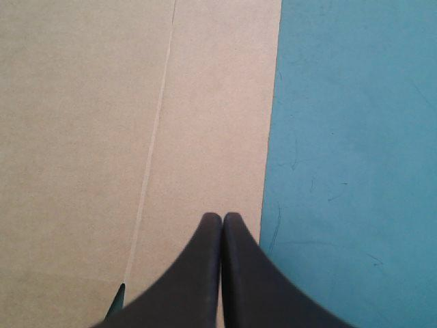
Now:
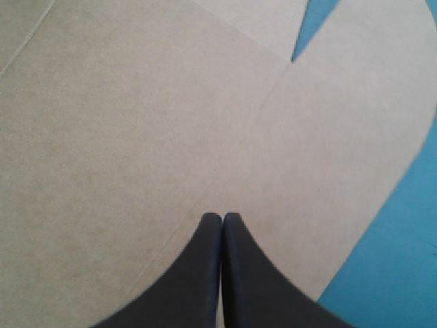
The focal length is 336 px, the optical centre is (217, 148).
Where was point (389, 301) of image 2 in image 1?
[341, 306]
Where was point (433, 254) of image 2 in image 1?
[374, 263]
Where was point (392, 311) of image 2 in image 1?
[345, 315]
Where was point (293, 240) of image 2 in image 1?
hidden
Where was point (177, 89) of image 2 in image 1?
[152, 137]
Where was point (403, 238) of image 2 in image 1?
[349, 251]
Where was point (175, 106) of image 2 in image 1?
[152, 151]
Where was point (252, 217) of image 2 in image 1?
hidden
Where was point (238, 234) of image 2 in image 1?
on the gripper
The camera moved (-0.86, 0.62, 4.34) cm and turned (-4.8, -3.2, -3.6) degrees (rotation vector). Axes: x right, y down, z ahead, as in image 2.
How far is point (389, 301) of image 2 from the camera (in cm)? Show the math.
Same point in image 1: (341, 306)
Lens distortion: small
With the camera's turn undone = (341, 306) rotated by (4.8, 3.2, 3.6) degrees = (349, 284)
Disparity in x = 349 - 389 = -40 px
Pixels from centre = 349 - 217 = 132 px
Depth = (focal length * move right - pixels from centre * move ahead) / disparity = (336 * (-0.86) - 132 * 4.34) / (-40) = (-288.96 - 572.88) / (-40) = -861.84 / (-40) = 21.5 cm
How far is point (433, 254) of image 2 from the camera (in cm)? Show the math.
Same point in image 1: (374, 263)
Lens distortion: small
With the camera's turn undone = (374, 263) rotated by (4.8, 3.2, 3.6) degrees = (386, 245)
Disparity in x = 386 - 433 = -47 px
Pixels from centre = 386 - 217 = 169 px
Depth = (focal length * move right - pixels from centre * move ahead) / disparity = (336 * (-0.86) - 169 * 4.34) / (-47) = (-288.96 - 733.46) / (-47) = -1022.42 / (-47) = 21.8 cm
